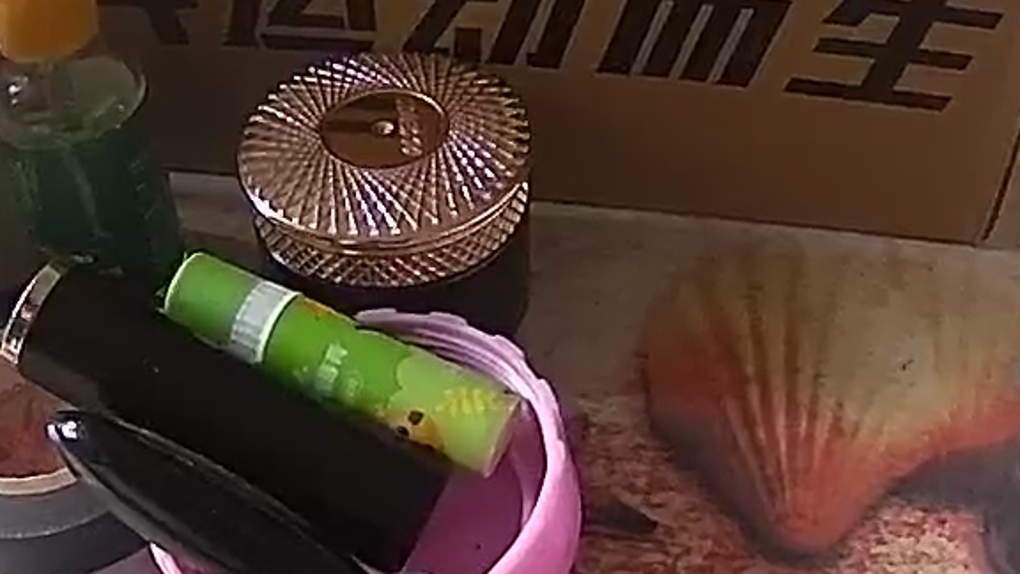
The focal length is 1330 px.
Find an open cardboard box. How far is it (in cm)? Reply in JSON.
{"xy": [424, 13], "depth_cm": 27.3}
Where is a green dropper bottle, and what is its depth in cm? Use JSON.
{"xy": [69, 101], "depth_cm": 25.0}
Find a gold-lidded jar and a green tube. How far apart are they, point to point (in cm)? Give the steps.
Gold-lidded jar: at (388, 190), depth ~ 24.9 cm
Green tube: at (335, 367), depth ~ 23.2 cm
Offset across the image ~ 3.4 cm
Depth offset = 24.9 - 23.2 = 1.7 cm
Straight-line distance = sqrt(offset across the image**2 + depth offset**2) = sqrt(3.4**2 + 1.7**2) = 3.8 cm
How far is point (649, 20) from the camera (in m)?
0.265
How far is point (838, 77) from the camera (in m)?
0.269
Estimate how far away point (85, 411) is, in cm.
22.4
